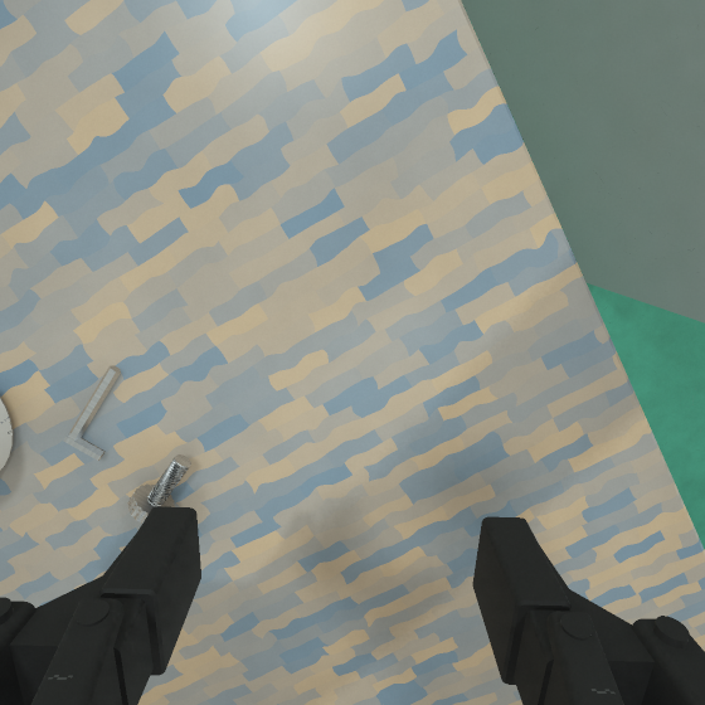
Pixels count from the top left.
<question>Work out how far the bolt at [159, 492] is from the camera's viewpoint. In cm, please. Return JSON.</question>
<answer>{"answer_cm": 26.4}</answer>
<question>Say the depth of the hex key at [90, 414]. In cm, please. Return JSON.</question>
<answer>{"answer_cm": 26.1}</answer>
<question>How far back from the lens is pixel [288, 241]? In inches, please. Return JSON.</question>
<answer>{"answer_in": 9.5}</answer>
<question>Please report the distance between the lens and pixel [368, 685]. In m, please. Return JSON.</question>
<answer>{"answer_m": 0.329}</answer>
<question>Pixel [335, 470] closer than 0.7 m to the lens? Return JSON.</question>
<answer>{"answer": true}</answer>
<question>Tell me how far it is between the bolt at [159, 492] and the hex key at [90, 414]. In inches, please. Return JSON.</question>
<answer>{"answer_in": 2.2}</answer>
